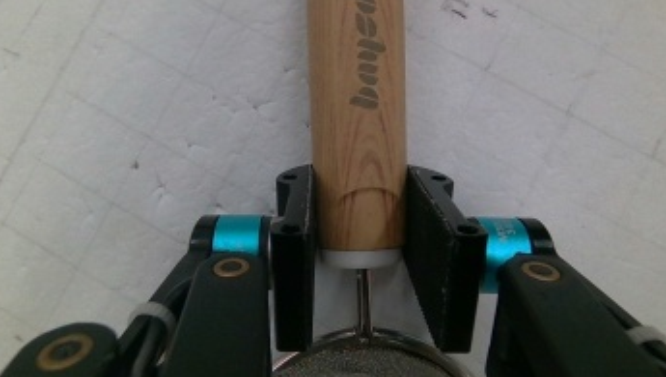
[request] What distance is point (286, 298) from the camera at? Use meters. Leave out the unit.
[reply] 0.075
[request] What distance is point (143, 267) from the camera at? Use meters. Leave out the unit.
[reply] 0.113
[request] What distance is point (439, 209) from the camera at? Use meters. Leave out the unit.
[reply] 0.076
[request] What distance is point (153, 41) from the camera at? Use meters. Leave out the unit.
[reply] 0.115
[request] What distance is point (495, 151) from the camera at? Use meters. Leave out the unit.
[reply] 0.113
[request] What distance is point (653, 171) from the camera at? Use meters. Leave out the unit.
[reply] 0.113
